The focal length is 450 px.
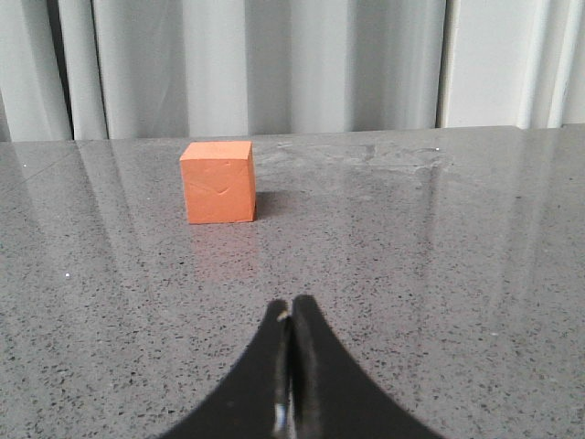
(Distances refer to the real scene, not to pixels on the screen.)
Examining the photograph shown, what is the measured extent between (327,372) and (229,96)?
672 millimetres

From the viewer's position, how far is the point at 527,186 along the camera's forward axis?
475 millimetres

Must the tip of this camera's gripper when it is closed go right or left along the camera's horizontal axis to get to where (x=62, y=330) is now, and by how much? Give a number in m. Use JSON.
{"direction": "left", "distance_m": 0.140}

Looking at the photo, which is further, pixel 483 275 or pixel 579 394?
pixel 483 275

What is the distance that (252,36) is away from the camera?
2.213 ft

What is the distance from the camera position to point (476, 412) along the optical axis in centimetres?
20.8

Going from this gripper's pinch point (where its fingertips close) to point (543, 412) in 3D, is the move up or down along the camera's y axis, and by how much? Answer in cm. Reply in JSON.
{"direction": "down", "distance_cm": 6.1}

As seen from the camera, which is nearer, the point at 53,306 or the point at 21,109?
the point at 53,306

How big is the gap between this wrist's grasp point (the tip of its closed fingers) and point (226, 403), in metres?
0.049

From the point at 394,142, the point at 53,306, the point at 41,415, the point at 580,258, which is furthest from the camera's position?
the point at 394,142

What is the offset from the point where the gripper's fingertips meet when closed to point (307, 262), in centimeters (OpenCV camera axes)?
(1.1, 0.8, 22.6)

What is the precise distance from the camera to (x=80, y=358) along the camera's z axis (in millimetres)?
250

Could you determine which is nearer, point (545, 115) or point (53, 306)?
point (53, 306)

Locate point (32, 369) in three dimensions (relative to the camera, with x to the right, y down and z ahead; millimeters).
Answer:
(-138, 86, 244)

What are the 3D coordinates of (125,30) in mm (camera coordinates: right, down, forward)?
(-242, -262, 669)

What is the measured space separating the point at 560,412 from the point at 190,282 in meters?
0.229

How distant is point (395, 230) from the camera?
0.386 metres

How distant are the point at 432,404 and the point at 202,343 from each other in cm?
12.6

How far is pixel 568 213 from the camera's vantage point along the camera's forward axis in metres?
0.408

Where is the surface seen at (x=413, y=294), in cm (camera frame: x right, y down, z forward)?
(8.1, 5.6, 29.6)

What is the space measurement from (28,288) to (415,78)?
0.597 meters

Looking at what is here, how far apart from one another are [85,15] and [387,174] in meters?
0.491

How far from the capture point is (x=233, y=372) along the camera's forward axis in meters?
0.079

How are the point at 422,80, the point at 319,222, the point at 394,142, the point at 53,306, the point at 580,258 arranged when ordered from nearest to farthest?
the point at 53,306 < the point at 580,258 < the point at 319,222 < the point at 394,142 < the point at 422,80

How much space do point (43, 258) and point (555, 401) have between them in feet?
1.176

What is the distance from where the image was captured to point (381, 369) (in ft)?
0.773

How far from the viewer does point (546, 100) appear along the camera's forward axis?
0.686 m
